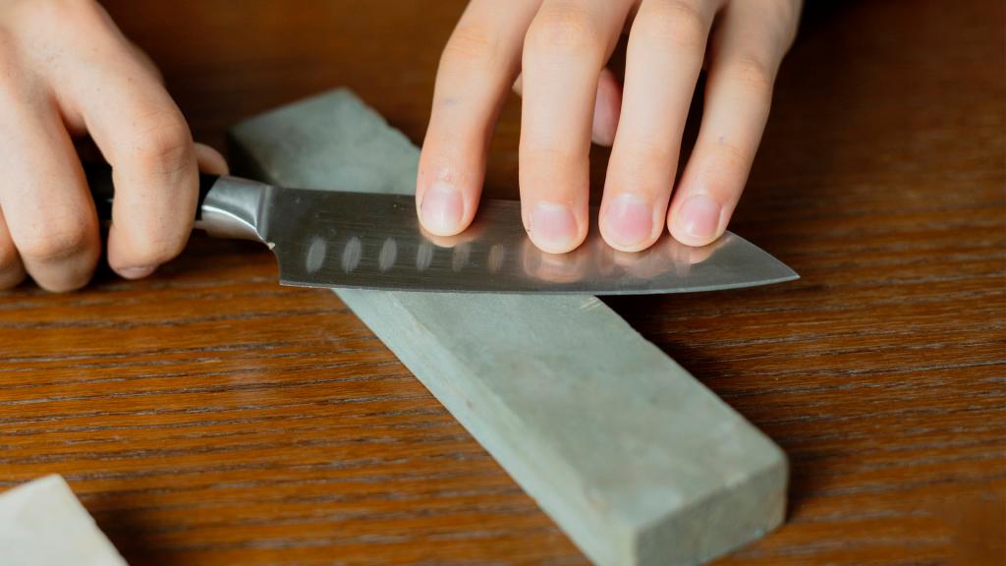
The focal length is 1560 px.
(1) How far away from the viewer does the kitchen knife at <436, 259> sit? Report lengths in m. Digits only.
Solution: 0.376
